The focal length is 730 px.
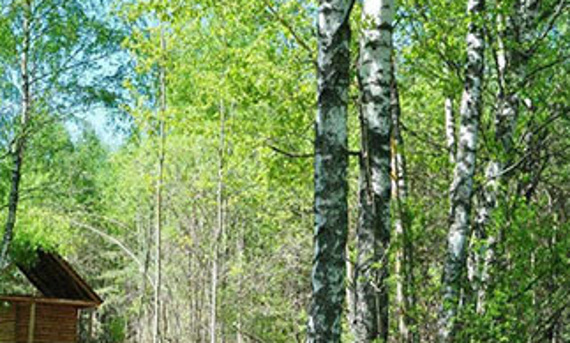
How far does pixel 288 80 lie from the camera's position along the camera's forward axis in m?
11.2

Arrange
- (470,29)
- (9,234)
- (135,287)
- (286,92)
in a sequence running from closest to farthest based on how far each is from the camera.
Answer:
(470,29) < (286,92) < (9,234) < (135,287)

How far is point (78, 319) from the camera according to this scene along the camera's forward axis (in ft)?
83.5

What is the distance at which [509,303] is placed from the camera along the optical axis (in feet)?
23.8

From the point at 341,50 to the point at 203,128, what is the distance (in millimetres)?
5733

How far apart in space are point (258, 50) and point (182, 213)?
568cm

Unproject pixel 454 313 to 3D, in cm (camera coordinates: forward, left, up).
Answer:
(737, -162, -140)

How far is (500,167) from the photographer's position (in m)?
10.9

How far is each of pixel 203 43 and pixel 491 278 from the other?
25.4 ft

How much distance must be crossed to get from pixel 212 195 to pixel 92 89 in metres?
3.62

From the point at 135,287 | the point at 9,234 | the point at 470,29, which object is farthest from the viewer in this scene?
the point at 135,287

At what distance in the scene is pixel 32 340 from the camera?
927 inches

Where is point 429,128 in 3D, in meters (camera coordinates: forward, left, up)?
(16.45, -2.98, 0.87)

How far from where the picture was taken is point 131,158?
20283mm

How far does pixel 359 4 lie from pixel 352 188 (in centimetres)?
553

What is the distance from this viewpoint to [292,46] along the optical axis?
473 inches

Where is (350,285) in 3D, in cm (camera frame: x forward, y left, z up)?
(750, -64, -116)

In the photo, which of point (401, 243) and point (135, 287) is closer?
point (401, 243)

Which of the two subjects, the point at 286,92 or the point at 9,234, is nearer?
the point at 286,92

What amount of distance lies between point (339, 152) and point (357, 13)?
150 inches

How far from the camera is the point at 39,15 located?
15.2m

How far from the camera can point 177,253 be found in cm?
1770

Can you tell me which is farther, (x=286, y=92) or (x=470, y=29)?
(x=286, y=92)
